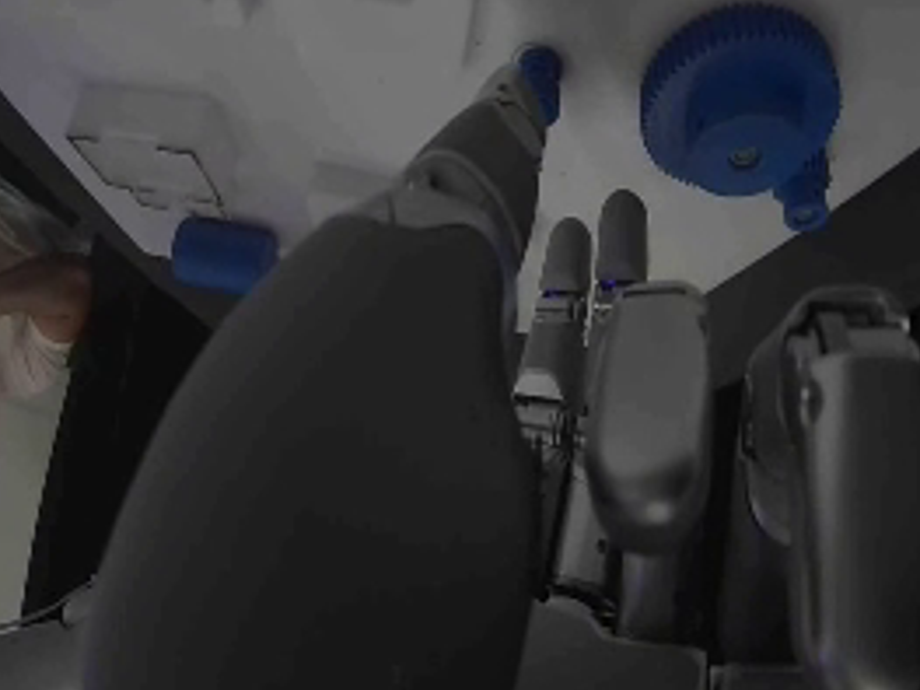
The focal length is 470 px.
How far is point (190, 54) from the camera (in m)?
0.146
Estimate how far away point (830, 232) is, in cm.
17.0
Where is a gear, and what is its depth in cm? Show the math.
Location: (739, 96)
Endpoints: (726, 195), (754, 1)
Apparent size = √((754 - 726)² + (195 - 1)²) = 196 px
Actual size ≈ 4.8 cm
Distance from the camera = focal length · actual size / apparent size = 470 · 4.8 / 196 = 11.5 cm
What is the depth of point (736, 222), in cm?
18.4
